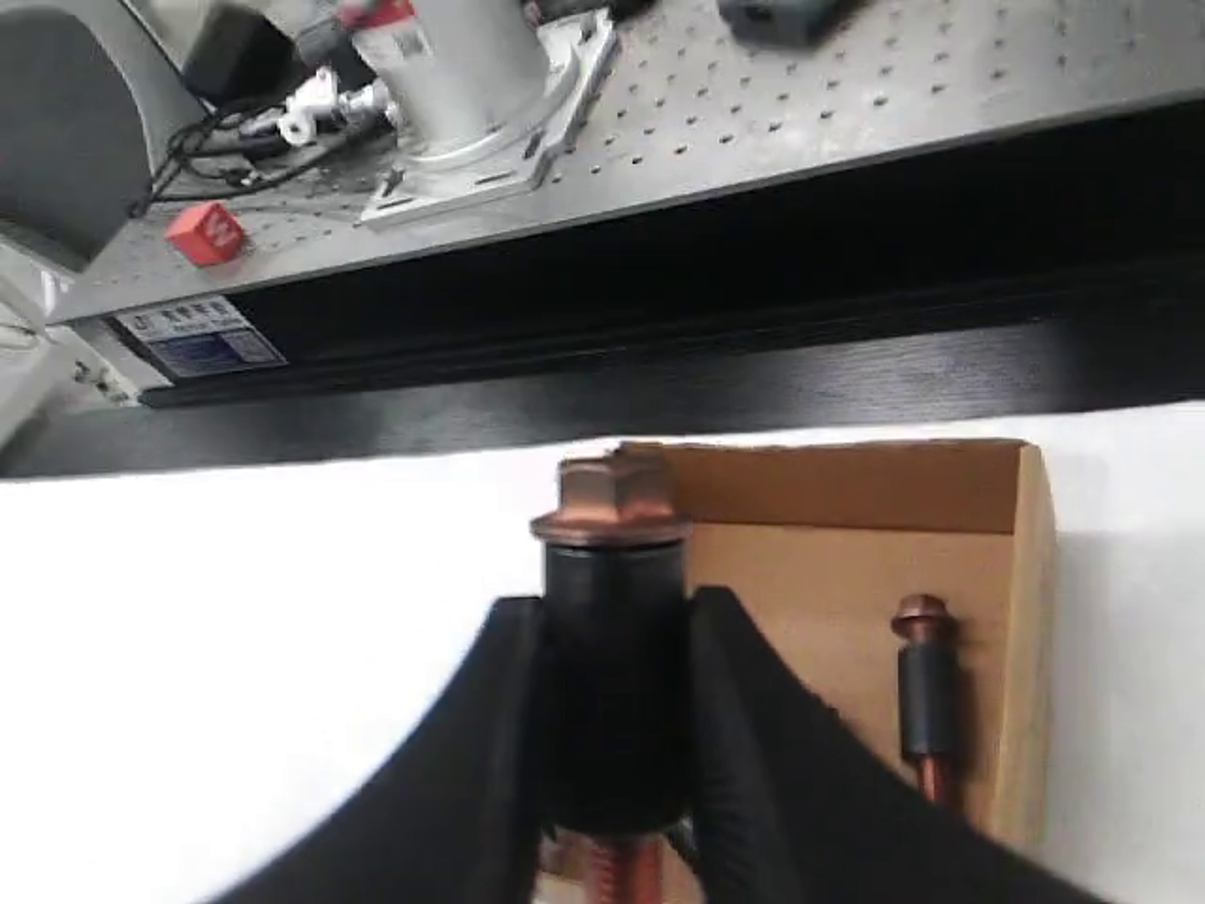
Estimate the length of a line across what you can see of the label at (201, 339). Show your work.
True size ≈ 4.2 cm
Endpoints: (196, 299), (207, 376)
Size in the image = √((207 - 196)² + (376 - 299)²) = 78 px
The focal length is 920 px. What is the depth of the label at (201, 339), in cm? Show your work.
Distance from the camera = focal length · true size / size in the image = 920 · 4.2 / 78 = 49.5 cm
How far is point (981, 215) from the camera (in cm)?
36.6
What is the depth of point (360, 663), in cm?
33.5
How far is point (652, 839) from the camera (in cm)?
10.9
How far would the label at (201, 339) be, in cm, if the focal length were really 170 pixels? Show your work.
Distance from the camera = focal length · true size / size in the image = 170 · 4.2 / 78 = 9.2 cm
